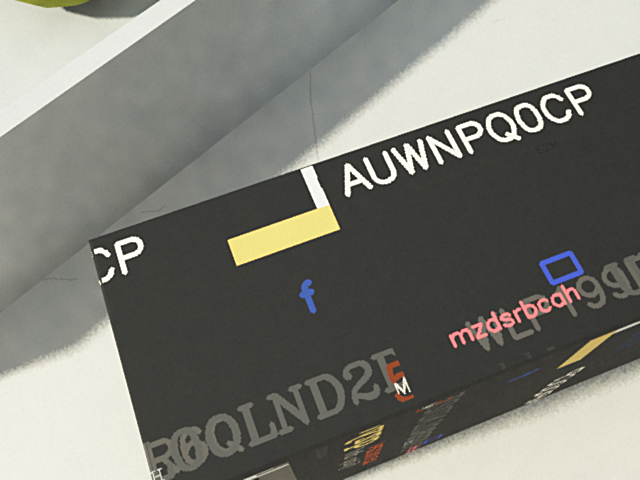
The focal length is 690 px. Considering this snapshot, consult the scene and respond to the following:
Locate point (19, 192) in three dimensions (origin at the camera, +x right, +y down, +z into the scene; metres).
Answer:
(-0.095, -0.015, 0.216)

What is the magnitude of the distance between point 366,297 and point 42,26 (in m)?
0.229

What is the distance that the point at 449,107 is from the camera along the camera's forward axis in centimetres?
28.7

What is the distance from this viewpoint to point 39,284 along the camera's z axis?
0.256 m

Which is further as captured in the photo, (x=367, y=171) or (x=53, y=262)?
(x=53, y=262)

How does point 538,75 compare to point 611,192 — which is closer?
point 611,192

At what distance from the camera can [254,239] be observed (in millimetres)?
160

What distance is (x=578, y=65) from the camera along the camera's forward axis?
0.966 feet

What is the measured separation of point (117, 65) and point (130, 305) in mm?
90

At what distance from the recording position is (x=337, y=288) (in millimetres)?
155

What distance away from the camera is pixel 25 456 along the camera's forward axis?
23.0 cm

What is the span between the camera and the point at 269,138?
0.924 ft

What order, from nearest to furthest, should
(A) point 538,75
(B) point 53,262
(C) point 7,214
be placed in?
(C) point 7,214
(B) point 53,262
(A) point 538,75

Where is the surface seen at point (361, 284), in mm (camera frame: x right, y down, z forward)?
(9, 10, 155)

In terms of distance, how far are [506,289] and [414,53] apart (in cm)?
17.2

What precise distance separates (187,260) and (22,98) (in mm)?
84

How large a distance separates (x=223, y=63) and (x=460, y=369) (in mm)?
151

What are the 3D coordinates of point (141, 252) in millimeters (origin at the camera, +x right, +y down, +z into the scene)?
(-42, 3, 159)

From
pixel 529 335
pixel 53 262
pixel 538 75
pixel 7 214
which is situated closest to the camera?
pixel 529 335

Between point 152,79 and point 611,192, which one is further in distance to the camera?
point 152,79

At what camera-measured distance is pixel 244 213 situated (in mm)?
163

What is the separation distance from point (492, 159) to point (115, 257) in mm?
93

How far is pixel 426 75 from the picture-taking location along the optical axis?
0.963 ft
